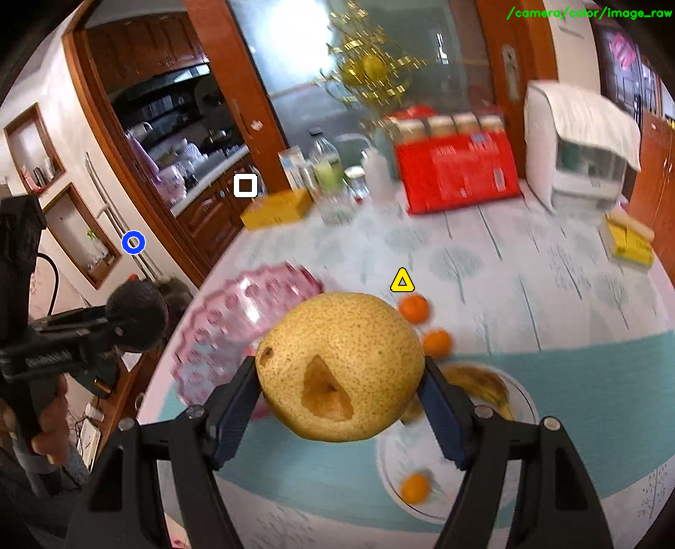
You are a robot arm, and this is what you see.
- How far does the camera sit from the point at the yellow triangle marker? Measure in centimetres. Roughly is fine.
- Approx. 42 cm
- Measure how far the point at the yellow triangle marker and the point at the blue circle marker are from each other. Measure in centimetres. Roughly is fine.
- Approx. 147 cm
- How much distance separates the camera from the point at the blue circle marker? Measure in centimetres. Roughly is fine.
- Approx. 111 cm
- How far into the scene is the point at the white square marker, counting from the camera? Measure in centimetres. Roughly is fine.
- Approx. 169 cm
